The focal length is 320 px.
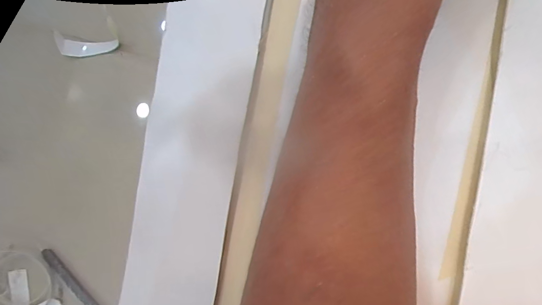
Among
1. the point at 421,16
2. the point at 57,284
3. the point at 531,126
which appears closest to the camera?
the point at 421,16

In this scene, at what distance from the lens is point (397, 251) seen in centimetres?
11.4

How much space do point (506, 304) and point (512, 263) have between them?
0.073 feet

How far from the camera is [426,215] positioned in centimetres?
17.8

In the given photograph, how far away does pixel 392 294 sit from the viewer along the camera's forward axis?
11.1cm

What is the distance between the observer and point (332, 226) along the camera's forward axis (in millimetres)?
110

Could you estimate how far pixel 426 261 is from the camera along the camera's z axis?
17.7 centimetres

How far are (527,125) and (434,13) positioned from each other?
110mm

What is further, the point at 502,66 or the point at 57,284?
the point at 57,284

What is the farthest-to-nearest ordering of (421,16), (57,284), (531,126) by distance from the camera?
(57,284), (531,126), (421,16)

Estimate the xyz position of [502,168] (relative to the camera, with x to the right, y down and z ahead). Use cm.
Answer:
(12.4, 0.8, 17.0)

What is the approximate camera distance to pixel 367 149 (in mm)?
109

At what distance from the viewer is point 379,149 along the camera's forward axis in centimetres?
10.8

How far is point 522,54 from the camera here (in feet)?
0.559

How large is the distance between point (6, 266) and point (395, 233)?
0.581 meters

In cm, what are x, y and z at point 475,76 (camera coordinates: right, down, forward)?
(11.5, -4.3, 17.9)

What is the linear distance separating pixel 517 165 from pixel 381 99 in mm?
118

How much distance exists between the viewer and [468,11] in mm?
180

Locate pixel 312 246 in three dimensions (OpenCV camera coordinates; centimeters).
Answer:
(1.5, 3.3, 11.0)

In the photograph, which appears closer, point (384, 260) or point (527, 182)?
point (384, 260)

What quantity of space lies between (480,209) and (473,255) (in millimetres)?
25
